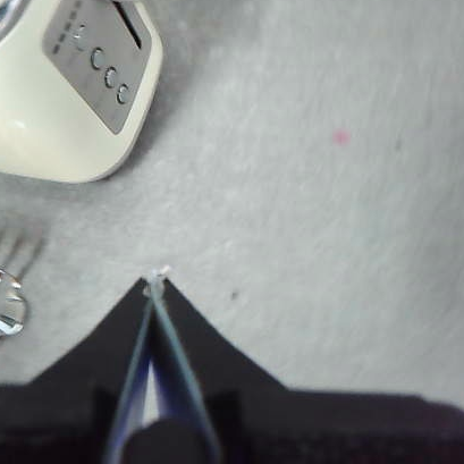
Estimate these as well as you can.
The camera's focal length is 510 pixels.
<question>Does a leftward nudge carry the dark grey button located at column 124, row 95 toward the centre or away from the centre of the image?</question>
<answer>Away from the centre.</answer>
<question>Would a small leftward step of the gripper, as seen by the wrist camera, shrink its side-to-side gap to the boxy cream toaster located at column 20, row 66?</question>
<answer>Yes.</answer>
